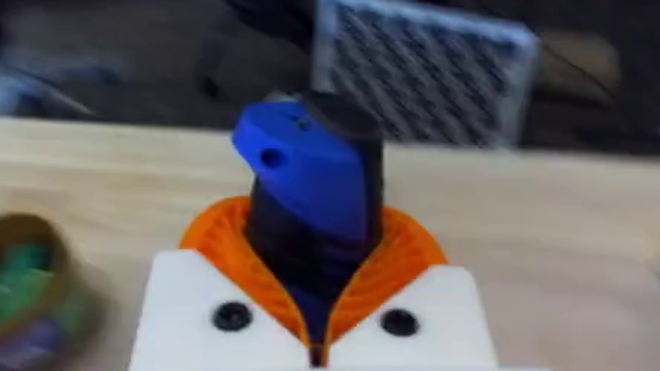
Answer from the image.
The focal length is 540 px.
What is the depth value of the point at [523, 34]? From the viewpoint of this photo, the point at [523, 34] is 1437 millimeters away.
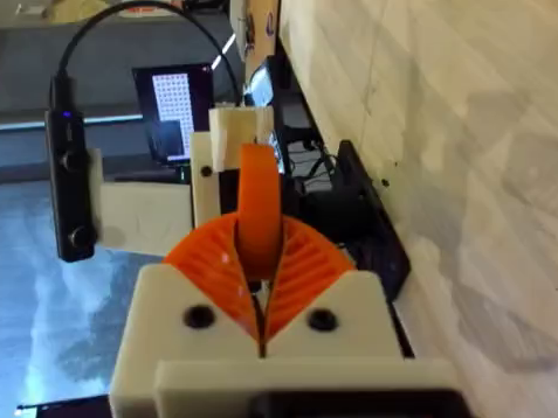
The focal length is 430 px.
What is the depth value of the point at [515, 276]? From the viewpoint of this photo, the point at [515, 276] is 282 millimeters away.
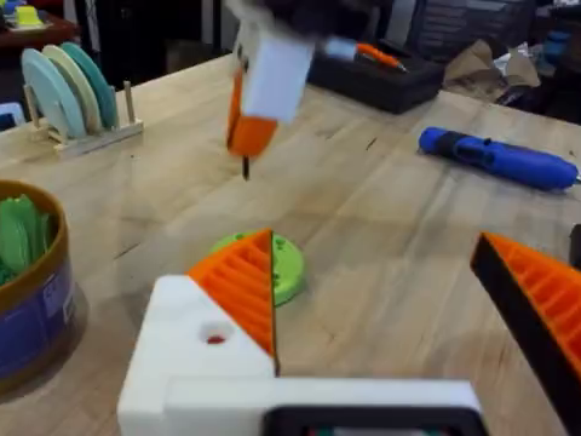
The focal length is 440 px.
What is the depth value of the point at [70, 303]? From the viewpoint of this photo, the point at [70, 303] is 309 millimeters away.
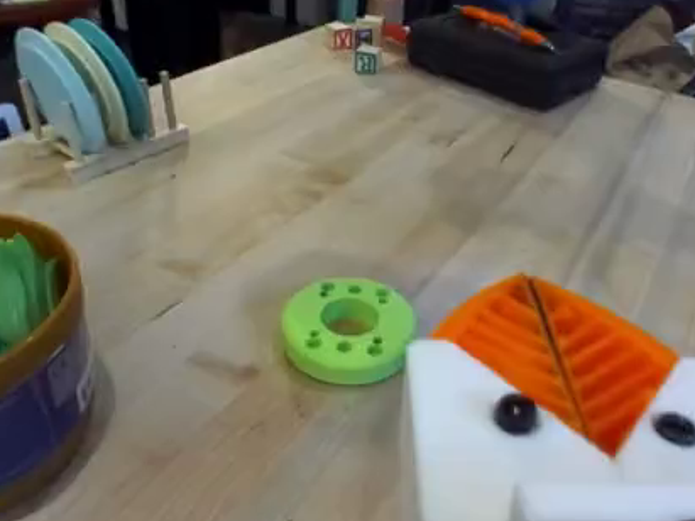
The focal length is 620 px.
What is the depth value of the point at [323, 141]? From the viewpoint of this photo, the point at [323, 141] is 663 millimeters away.
